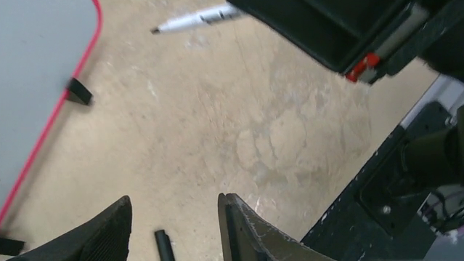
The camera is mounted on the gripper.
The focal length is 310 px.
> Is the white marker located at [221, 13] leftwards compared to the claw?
Nope.
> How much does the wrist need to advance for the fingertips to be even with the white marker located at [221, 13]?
11.3 centimeters.
